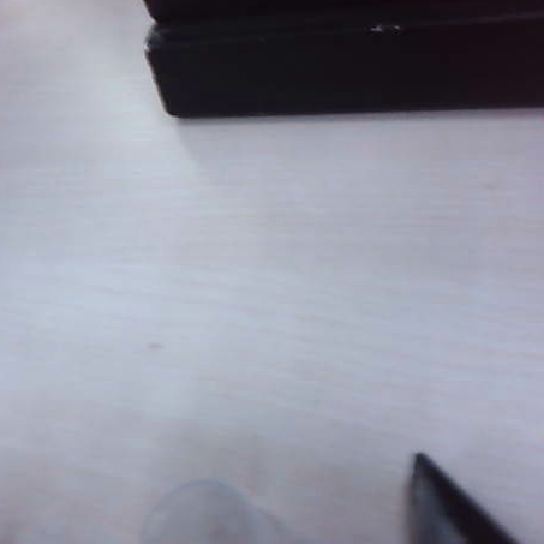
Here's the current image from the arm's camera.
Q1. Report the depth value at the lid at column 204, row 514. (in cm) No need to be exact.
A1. about 11 centimetres

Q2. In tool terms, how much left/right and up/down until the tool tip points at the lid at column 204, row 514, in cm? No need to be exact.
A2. 0 centimetres to the right, 2 centimetres down

